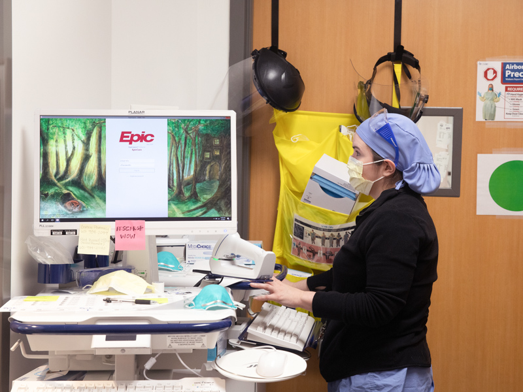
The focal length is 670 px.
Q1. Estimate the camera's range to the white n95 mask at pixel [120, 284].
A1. Its depth is about 165.7 cm.

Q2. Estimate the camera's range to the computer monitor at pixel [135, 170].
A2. Its depth is about 171.9 cm.

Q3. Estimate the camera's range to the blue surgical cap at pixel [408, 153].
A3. Its depth is about 172.4 cm.

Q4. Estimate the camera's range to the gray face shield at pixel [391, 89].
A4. Its depth is about 242.5 cm.

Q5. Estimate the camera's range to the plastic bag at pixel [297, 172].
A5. Its depth is about 240.3 cm.

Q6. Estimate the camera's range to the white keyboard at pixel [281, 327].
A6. Its depth is about 179.2 cm.

